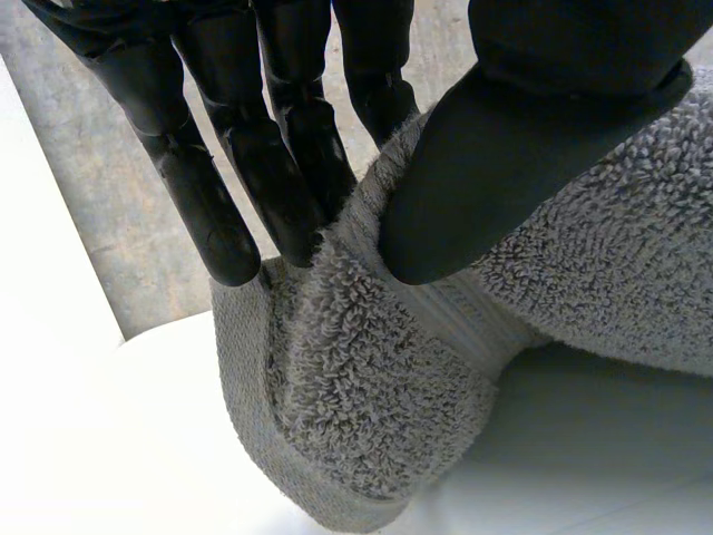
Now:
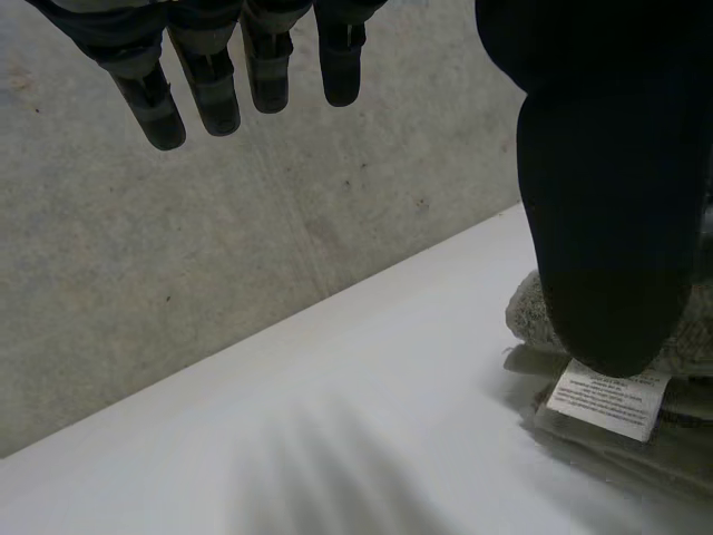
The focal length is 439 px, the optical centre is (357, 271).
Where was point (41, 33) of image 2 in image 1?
out of view
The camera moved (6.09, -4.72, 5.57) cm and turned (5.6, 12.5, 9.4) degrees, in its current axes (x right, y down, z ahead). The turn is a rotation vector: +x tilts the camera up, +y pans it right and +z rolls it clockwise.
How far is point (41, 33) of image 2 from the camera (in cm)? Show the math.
Same point in image 1: out of view, so can't triangulate
Estimated depth ≈ 52.2 cm
